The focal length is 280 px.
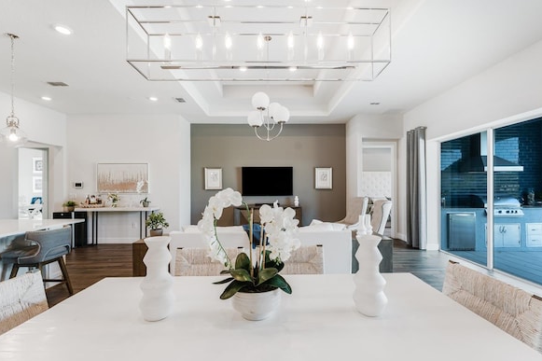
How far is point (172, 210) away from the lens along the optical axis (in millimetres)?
5973

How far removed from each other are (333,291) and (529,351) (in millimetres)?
712

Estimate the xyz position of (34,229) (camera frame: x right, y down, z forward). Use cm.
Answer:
(-232, 48, 284)

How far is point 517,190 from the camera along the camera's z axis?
11.6 ft

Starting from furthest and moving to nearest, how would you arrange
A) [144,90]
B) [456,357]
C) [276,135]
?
[276,135], [144,90], [456,357]

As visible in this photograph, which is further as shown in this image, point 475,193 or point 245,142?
point 245,142

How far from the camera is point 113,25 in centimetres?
267

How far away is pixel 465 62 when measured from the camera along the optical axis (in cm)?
335

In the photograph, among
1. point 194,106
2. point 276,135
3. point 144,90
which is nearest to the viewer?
point 144,90

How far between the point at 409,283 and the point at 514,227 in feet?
10.8

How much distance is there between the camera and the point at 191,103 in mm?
5212

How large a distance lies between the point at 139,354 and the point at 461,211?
17.1 feet

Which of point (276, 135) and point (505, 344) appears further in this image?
point (276, 135)

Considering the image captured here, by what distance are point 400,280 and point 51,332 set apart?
154cm

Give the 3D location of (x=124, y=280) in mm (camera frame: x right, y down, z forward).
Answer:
(-811, 554, 1585)

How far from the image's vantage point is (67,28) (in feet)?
8.88

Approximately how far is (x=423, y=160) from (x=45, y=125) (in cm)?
718

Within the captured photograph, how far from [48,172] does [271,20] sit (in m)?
5.58

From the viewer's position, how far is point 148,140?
19.7 ft

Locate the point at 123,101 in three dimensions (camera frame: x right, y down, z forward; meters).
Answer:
(-2.60, -1.40, 5.09)

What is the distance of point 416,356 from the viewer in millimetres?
819

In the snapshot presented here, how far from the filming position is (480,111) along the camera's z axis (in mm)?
3747
